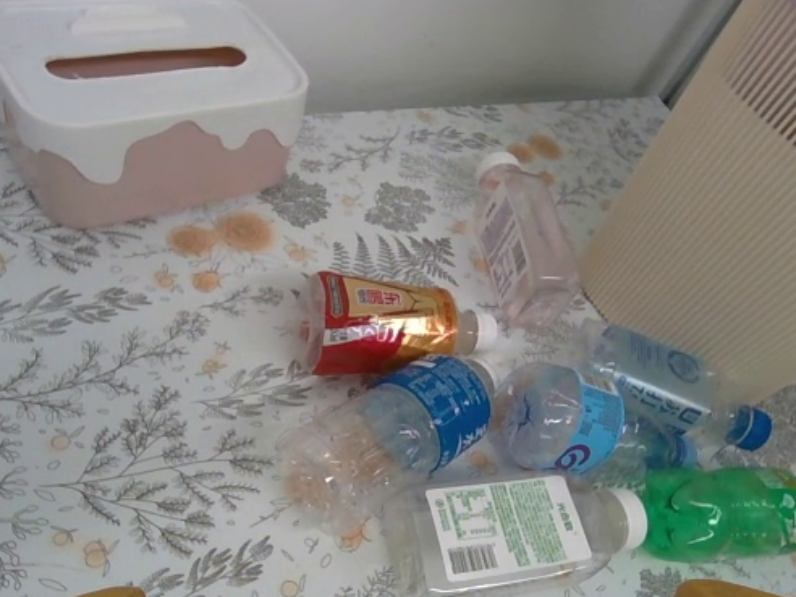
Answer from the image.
**If the blue-labelled bottle at (392, 436) shifted slightly left in the frame, would the horizontal distance between the blue-labelled bottle at (392, 436) and the green bottle at (730, 512) shrink?
a: no b: yes**
a

**If you number the objects in this photo along a horizontal line so that the green bottle at (730, 512) gets a larger number than the blue-labelled bottle at (392, 436), do you start counting from the left or right?
a: right b: left**
b

